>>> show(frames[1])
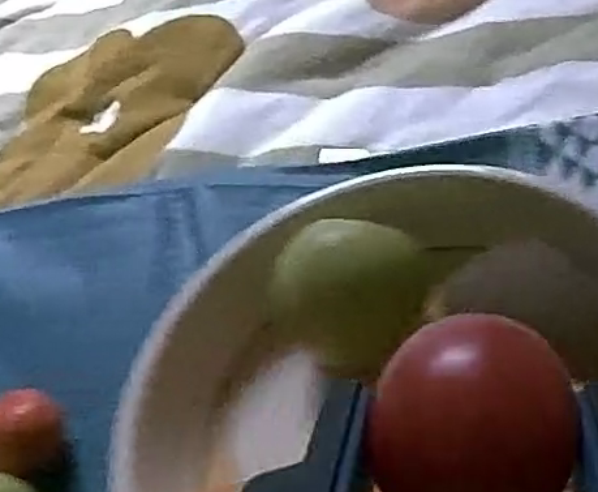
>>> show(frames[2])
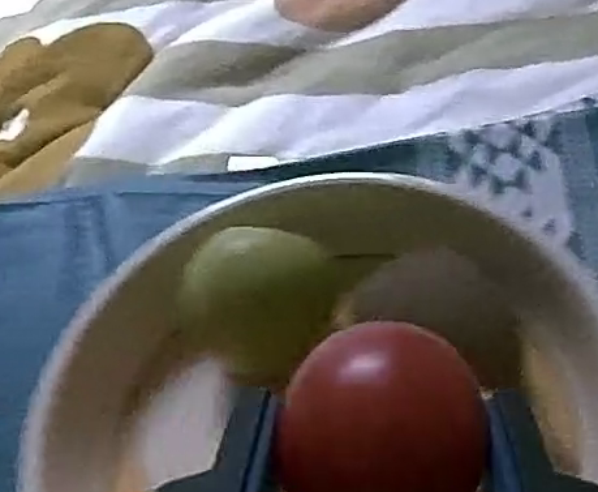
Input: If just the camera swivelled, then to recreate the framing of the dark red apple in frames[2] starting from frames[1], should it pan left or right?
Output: right
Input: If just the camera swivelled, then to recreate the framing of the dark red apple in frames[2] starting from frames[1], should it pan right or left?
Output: right
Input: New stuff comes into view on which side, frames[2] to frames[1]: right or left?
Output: left
